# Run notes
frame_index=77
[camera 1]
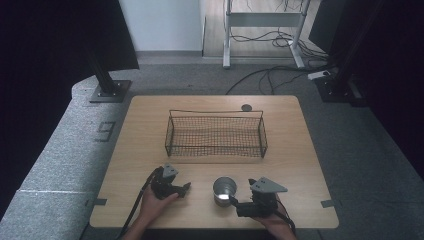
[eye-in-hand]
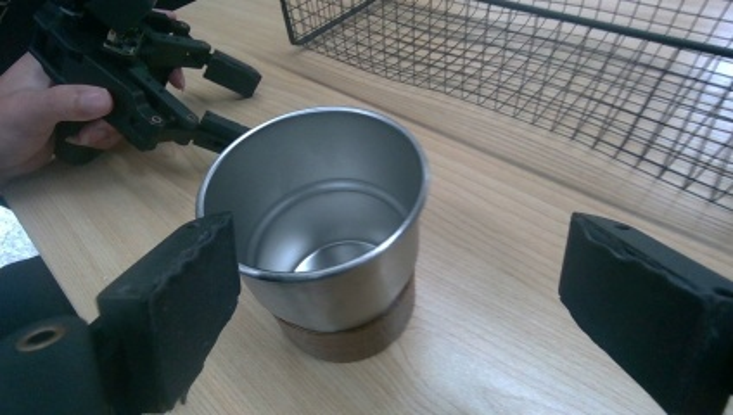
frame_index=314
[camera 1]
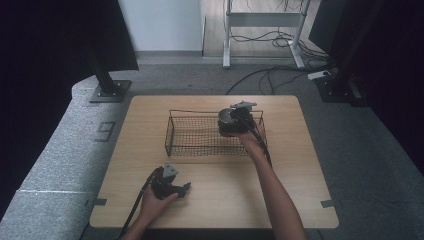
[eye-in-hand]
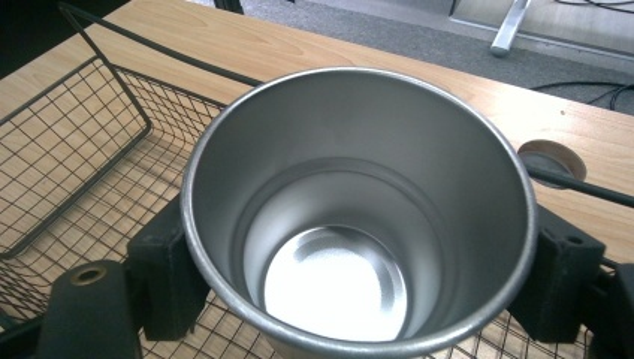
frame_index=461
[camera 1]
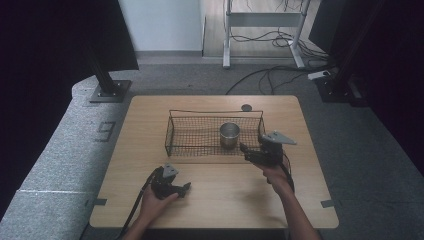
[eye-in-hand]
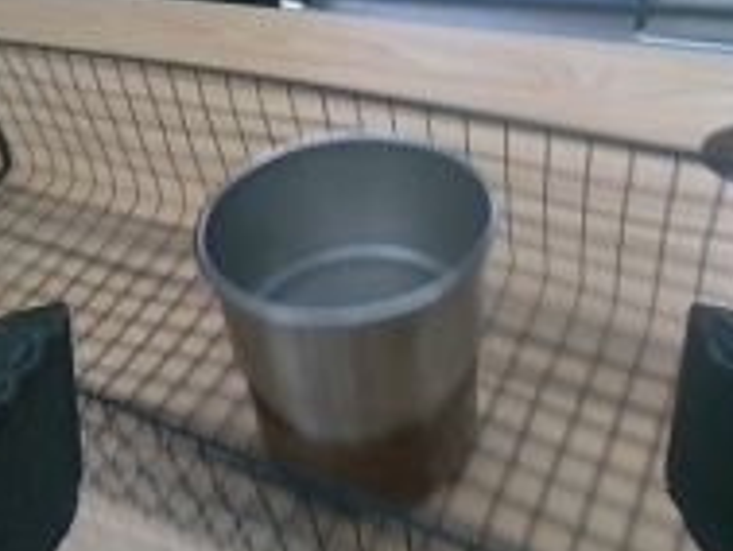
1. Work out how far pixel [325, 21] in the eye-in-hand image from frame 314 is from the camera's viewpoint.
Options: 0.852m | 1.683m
1.683m
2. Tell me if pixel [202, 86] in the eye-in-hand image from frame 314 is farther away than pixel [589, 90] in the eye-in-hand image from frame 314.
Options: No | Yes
No
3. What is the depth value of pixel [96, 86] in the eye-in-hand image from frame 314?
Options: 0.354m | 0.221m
0.354m
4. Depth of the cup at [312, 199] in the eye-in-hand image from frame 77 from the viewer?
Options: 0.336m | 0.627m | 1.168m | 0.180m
0.180m
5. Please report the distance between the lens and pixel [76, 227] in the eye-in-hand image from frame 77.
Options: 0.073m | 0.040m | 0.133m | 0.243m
0.243m
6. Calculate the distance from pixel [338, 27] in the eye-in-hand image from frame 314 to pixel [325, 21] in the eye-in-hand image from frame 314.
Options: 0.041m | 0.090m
0.090m
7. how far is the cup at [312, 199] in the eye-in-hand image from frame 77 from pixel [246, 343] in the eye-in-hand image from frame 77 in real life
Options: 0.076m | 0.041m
0.076m
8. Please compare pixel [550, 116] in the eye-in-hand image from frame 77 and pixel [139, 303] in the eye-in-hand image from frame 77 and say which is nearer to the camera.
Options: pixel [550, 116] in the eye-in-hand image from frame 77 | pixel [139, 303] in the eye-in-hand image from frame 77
pixel [139, 303] in the eye-in-hand image from frame 77
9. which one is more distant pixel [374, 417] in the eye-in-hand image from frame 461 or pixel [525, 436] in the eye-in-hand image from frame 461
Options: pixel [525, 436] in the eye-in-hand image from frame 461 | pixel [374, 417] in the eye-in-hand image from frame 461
pixel [525, 436] in the eye-in-hand image from frame 461
